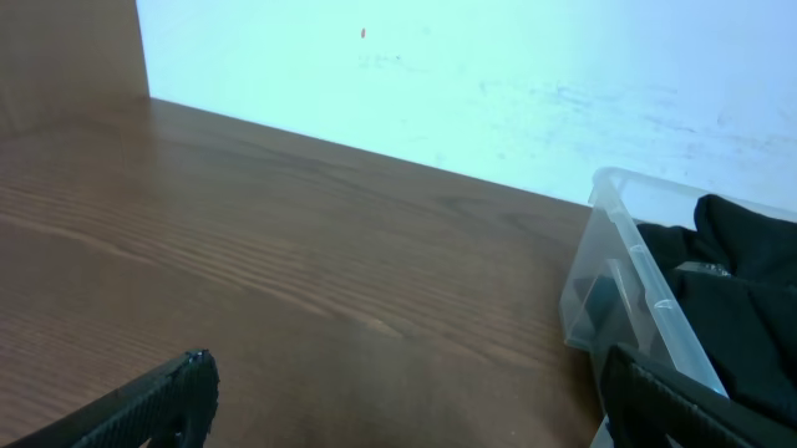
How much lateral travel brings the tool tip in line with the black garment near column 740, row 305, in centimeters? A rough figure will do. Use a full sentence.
In the left-right direction, the black garment near column 740, row 305 is displaced from the claw by 17 cm right.

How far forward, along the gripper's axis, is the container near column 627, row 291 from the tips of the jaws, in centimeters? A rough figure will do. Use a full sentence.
Looking down the gripper's axis, the fingertips are behind the container near column 627, row 291 by 13 cm.

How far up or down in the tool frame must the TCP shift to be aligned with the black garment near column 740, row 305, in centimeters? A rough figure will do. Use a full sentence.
The up/down offset of the black garment near column 740, row 305 from the tool axis, in the tool frame, is 5 cm down.

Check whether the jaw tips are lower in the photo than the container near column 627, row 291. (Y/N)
Y.

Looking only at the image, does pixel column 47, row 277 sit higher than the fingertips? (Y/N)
Y.

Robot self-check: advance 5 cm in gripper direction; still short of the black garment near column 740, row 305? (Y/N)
Y

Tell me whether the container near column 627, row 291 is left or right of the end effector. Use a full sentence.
To bring the tool in line with the container near column 627, row 291, nudge it right.

